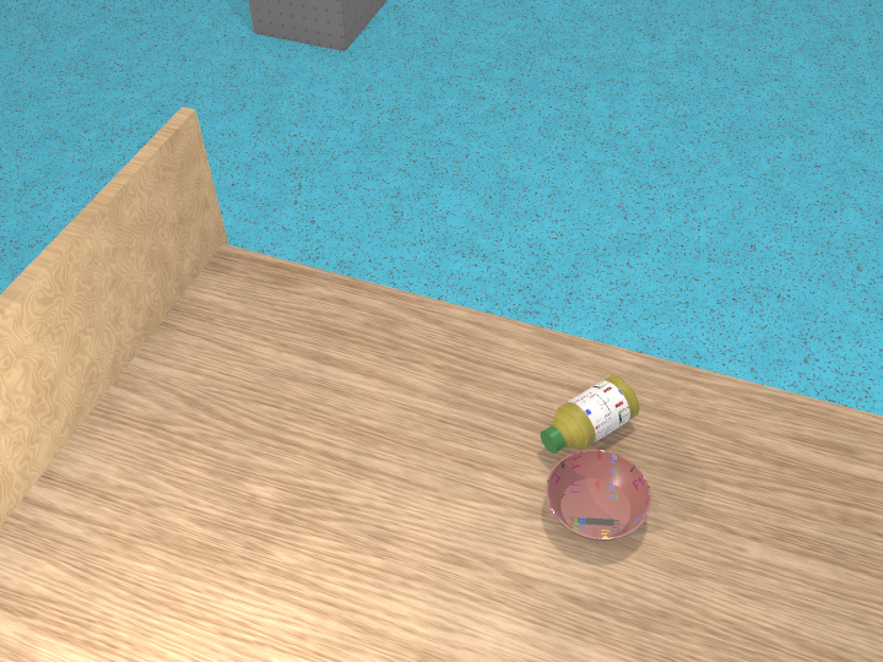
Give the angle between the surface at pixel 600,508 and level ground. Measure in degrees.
approx. 0 degrees
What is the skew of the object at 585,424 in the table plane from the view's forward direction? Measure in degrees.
approx. 56 degrees
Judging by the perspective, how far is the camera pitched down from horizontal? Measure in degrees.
approx. 48 degrees
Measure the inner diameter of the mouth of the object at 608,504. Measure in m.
approx. 0.113 meters
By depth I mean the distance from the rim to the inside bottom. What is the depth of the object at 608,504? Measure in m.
approx. 0.030 meters
